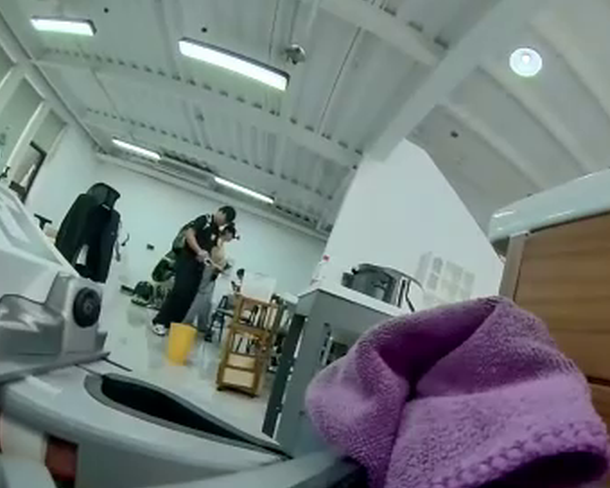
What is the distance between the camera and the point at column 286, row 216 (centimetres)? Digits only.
589.5
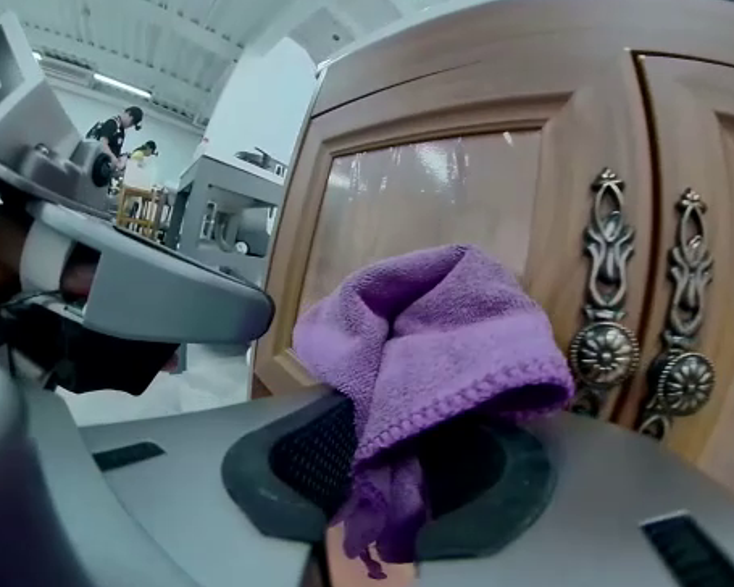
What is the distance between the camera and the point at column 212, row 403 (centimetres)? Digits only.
74.0
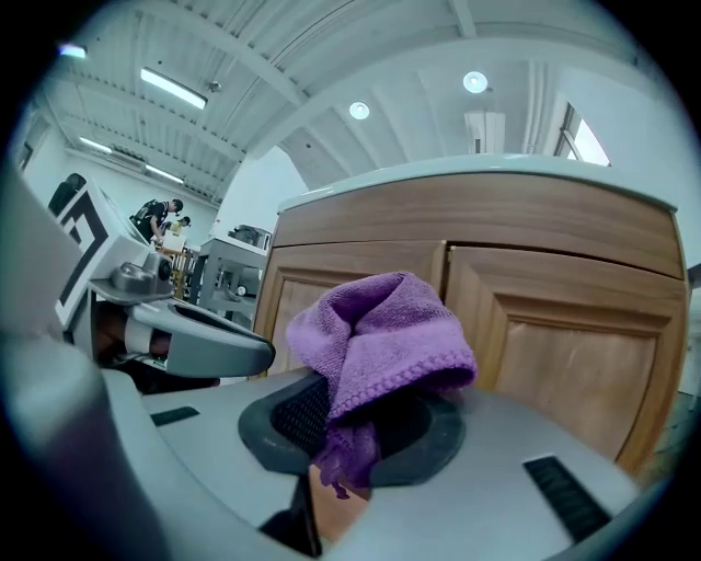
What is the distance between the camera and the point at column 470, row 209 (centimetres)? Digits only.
11.8
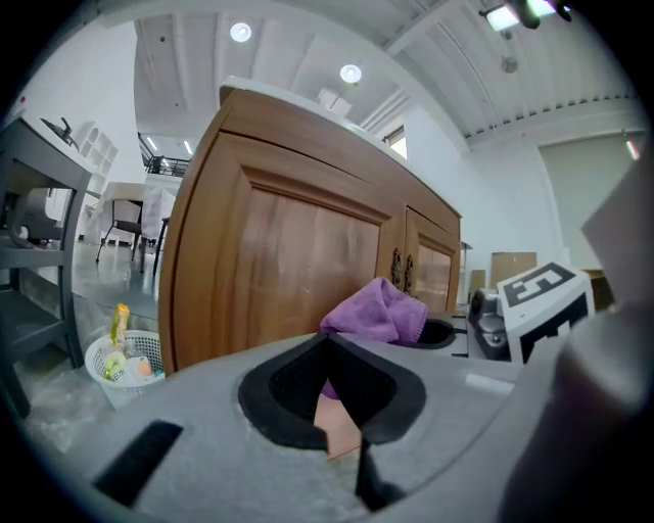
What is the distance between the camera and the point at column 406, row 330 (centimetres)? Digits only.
13.3
